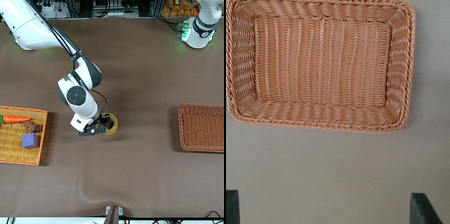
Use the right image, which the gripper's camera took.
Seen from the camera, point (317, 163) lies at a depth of 64.0 cm.
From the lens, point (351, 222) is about 66.5 cm away.
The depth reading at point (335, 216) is 66.3 cm.
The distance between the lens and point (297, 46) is 58.8 cm.
